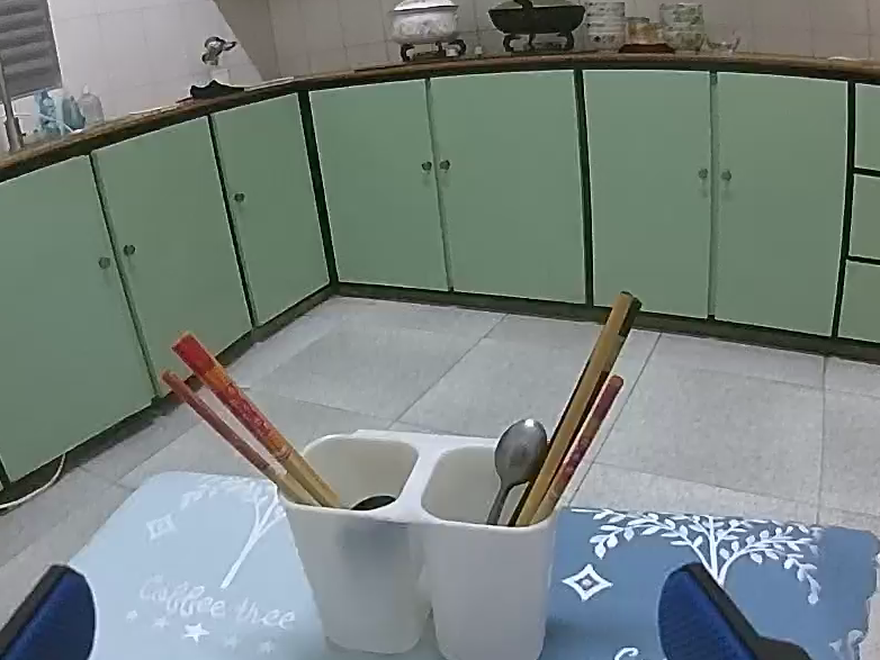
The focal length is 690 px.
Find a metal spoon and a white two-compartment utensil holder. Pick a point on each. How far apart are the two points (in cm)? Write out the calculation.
Metal spoon: at (522, 445), depth ≈ 38.0 cm
White two-compartment utensil holder: at (410, 558), depth ≈ 37.0 cm
Gap in the image plane ≈ 8.8 cm
Depth gap = 38.0 - 37.0 = 1.0 cm
Distance = sqrt(gap in the image plane^2 + depth gap^2) = sqrt(8.8^2 + 1.0^2) = 8.9 cm
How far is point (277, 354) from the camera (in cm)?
210.0
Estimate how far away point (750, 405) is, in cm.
148.3
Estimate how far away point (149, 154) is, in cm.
168.0
